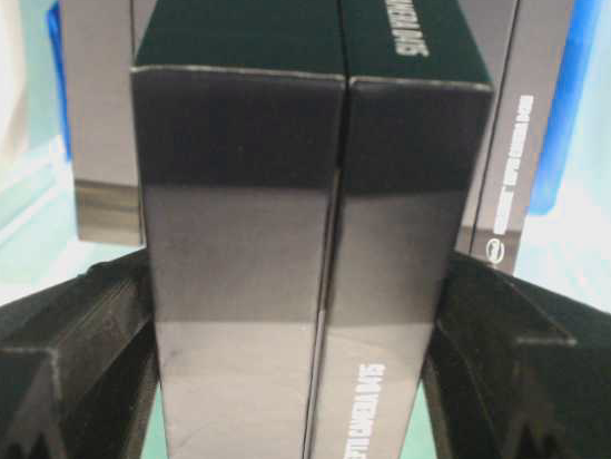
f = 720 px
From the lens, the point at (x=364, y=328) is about 5.3 in away.
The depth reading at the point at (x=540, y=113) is 11.5 in.
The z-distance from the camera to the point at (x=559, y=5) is 10.9 in.
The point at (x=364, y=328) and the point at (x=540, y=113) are 7.5 in apart.
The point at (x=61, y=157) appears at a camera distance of 16.2 in.
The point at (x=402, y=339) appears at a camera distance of 5.4 in.
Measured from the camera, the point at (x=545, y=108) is 11.5 in away.
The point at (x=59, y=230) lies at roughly 15.0 in from the camera.
